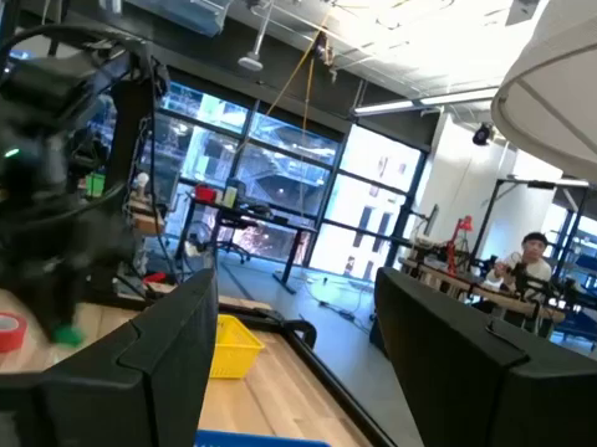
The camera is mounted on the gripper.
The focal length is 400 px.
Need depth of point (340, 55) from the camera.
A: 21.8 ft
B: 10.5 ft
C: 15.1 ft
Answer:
C
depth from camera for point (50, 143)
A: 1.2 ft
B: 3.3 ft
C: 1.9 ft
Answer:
A
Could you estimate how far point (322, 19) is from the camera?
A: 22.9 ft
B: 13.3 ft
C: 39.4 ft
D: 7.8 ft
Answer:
B
